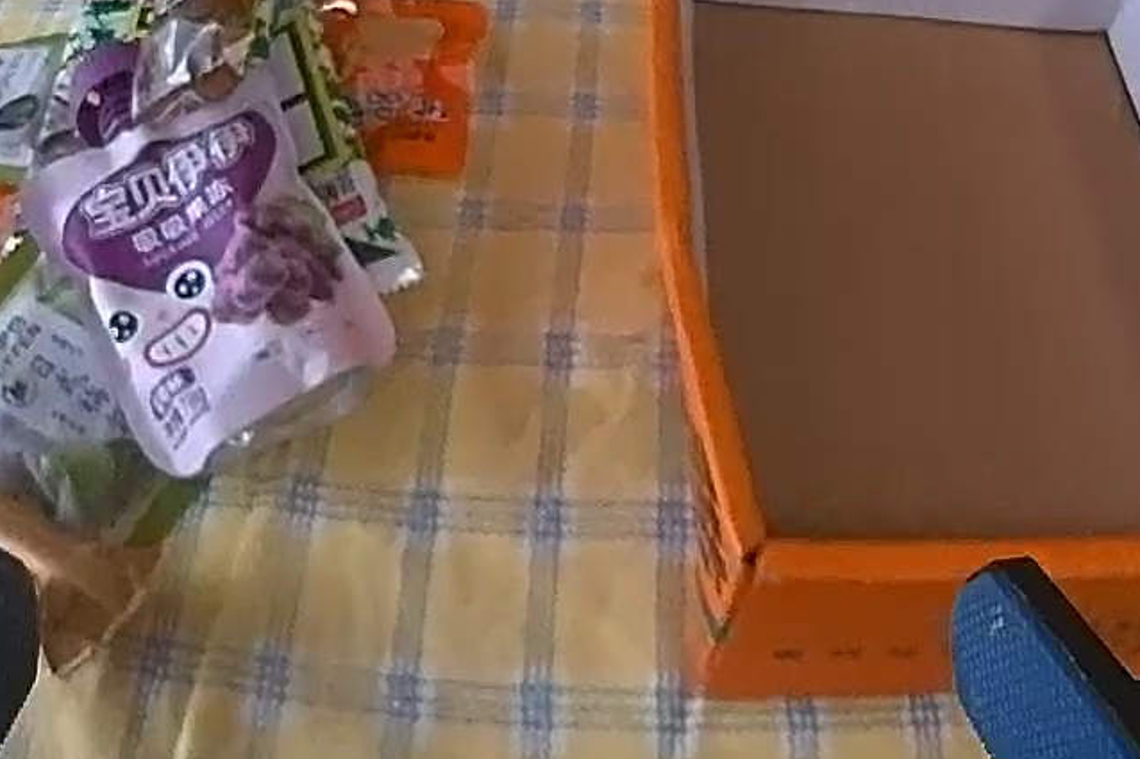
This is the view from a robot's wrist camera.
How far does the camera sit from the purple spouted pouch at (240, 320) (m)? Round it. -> Maybe 0.25 meters.
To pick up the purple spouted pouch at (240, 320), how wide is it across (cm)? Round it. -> Something like 6 centimeters.
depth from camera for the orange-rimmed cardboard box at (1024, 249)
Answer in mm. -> Close to 303 millimeters.
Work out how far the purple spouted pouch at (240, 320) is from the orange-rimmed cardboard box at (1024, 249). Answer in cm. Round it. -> It's about 22 centimeters.
